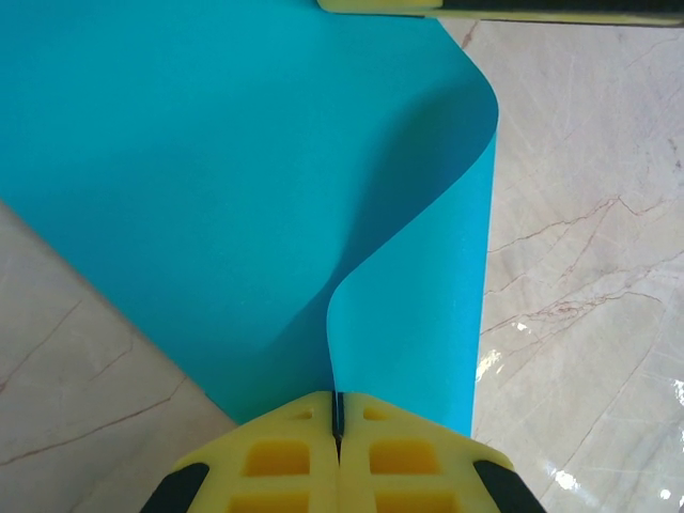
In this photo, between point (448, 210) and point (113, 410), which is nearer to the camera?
point (113, 410)

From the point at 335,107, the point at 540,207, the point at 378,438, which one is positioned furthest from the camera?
the point at 540,207

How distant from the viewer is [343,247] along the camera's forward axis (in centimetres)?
9.4

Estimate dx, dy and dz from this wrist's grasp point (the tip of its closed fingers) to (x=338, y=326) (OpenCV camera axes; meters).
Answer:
(0.000, -0.020, 0.002)

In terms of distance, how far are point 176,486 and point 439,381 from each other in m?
0.07

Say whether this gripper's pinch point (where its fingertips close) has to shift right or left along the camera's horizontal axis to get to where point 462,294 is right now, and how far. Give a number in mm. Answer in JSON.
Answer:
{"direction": "right", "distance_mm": 33}

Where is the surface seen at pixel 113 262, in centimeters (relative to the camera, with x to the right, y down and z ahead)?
(-3.8, 0.1, 7.2)

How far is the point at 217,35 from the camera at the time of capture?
77mm

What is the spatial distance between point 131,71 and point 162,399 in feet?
0.19

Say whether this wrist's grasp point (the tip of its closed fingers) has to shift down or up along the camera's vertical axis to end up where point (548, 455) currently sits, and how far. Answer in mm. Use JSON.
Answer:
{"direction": "down", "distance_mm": 33}

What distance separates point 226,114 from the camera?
0.260 ft

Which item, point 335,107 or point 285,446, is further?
point 335,107

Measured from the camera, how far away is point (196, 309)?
0.260ft

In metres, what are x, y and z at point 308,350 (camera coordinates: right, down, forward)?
(-0.006, 0.020, 0.092)

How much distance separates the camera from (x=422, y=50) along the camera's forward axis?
101mm

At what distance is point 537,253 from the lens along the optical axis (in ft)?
0.43

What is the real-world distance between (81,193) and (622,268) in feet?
0.58

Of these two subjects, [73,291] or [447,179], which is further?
[447,179]

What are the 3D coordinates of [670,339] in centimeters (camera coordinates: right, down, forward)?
(14.8, 3.6, 18.4)

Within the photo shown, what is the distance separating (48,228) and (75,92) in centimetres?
2.2

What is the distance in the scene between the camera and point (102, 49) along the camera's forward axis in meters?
0.07

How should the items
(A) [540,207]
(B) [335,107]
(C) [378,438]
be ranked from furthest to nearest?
(A) [540,207] > (B) [335,107] > (C) [378,438]

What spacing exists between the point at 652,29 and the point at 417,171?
131 mm

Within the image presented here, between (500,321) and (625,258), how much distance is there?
0.242 feet

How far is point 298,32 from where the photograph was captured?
85 mm

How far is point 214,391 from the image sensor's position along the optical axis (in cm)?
8.2

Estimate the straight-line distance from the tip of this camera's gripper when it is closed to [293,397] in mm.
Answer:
11
